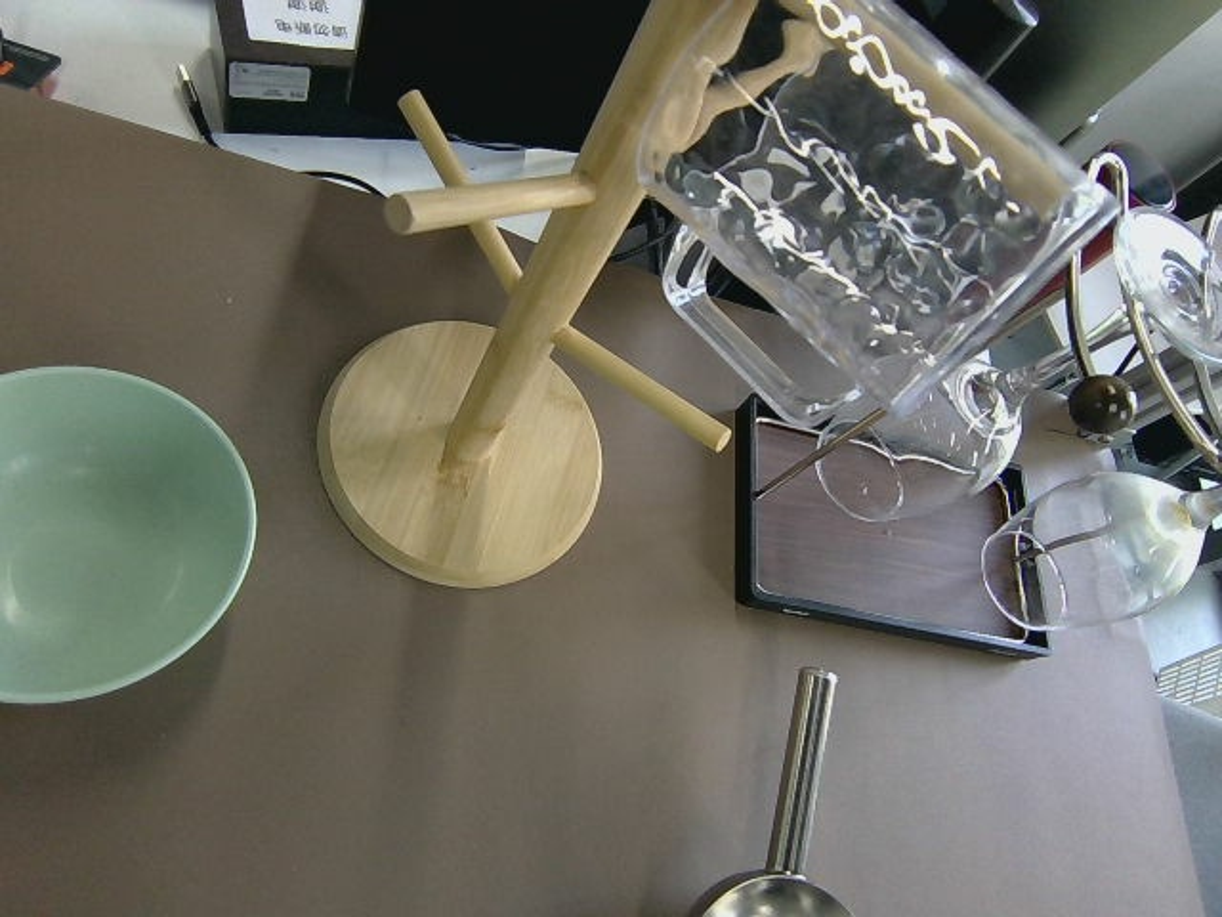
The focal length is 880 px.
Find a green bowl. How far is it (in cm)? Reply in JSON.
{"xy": [125, 488], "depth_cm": 38.0}
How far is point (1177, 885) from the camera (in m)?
0.528
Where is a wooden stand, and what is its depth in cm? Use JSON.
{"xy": [461, 457], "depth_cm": 44.7}
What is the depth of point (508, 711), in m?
0.424
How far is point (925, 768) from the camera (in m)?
0.497
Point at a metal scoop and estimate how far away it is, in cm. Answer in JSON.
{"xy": [774, 889], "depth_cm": 39.2}
